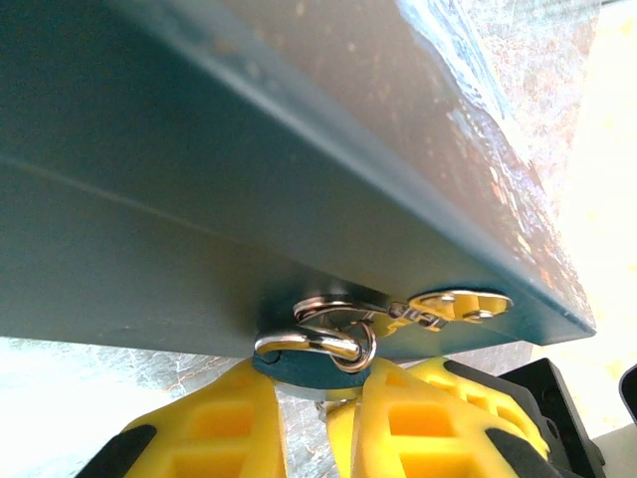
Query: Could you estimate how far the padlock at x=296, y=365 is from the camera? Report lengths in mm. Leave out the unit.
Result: 84
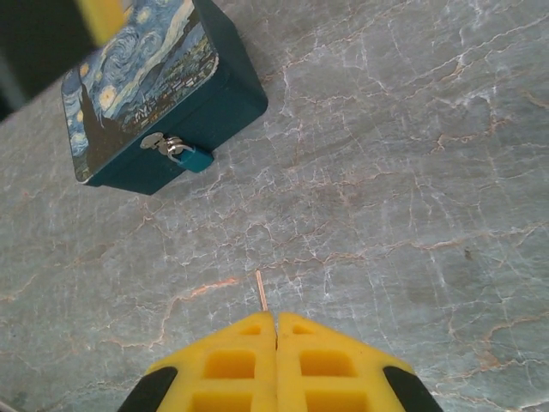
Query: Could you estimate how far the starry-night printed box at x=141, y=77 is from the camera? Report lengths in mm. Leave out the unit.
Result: 273
